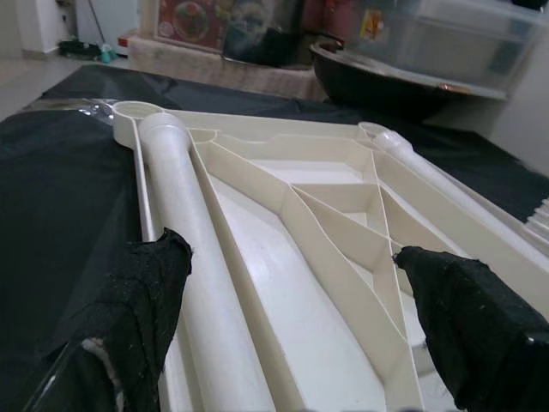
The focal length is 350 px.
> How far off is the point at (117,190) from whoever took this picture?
The point at (117,190) sits about 29.1 cm away.
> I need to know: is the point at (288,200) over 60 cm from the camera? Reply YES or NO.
NO
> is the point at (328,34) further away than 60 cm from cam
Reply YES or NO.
YES
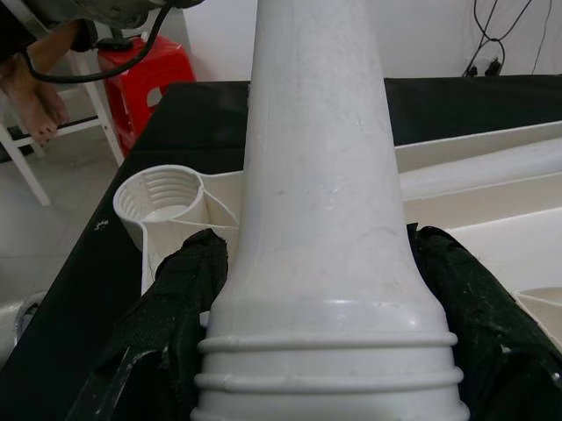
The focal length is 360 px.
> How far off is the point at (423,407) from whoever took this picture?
The point at (423,407) sits about 5.4 cm away.
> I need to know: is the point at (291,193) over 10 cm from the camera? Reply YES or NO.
NO
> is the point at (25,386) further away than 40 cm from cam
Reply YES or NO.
NO
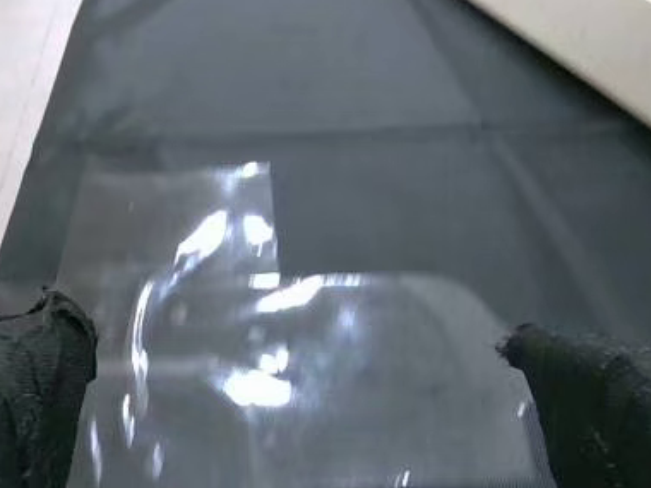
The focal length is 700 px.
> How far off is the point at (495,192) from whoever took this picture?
The point at (495,192) sits about 21.4 cm away.
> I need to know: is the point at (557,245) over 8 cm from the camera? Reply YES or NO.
YES
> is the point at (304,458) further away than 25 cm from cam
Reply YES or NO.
NO
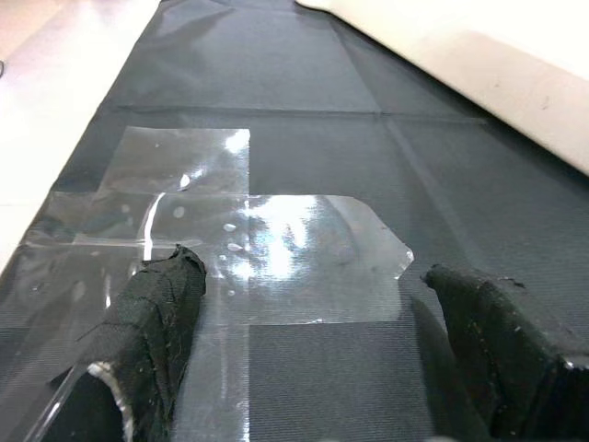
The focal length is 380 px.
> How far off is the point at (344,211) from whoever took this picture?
The point at (344,211) sits about 14.5 cm away.
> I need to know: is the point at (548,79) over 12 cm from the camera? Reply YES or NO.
YES
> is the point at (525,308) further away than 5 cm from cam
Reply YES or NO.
YES
